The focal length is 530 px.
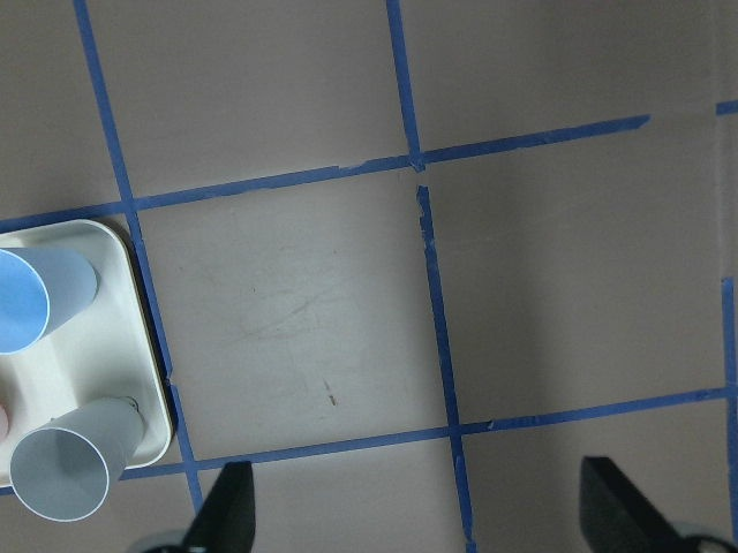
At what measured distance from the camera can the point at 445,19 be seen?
40.7cm

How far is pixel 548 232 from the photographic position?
1.435ft

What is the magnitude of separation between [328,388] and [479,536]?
198mm

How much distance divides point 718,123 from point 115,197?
486 millimetres

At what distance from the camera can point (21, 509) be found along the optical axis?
1.628ft

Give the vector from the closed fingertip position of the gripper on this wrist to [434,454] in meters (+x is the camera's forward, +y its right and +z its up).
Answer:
(0.317, 0.043, -0.100)

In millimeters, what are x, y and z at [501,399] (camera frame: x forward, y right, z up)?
(466, 112, -105)

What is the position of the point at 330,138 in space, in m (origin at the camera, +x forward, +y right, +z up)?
(0.426, -0.033, 0.112)

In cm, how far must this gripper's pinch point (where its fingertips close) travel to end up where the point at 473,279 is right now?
30.0

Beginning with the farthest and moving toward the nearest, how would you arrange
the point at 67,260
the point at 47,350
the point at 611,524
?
1. the point at 47,350
2. the point at 67,260
3. the point at 611,524

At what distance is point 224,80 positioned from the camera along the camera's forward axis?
1.375 ft

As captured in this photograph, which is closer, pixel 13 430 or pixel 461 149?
pixel 461 149

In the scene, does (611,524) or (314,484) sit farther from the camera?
(314,484)

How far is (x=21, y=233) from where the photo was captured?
0.442 meters

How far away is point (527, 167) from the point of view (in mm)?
428

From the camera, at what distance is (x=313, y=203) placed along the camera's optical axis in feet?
1.431

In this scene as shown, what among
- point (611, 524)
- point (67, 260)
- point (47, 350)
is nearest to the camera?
point (611, 524)

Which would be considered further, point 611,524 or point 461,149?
point 461,149

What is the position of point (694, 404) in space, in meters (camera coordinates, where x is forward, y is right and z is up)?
(0.464, 0.281, -0.110)

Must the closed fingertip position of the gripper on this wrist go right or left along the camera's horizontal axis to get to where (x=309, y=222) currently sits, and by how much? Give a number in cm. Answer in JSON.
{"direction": "left", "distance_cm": 6.4}

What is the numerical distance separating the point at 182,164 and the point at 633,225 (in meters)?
0.369

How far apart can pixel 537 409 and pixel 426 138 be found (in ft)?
0.825

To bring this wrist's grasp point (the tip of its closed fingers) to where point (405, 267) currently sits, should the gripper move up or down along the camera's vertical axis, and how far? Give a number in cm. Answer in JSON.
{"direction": "up", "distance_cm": 6.6}

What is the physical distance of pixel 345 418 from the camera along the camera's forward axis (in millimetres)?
472

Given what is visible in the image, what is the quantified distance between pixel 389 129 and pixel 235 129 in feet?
0.401

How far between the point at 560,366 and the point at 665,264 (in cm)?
12.0

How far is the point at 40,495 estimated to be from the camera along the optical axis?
410 mm
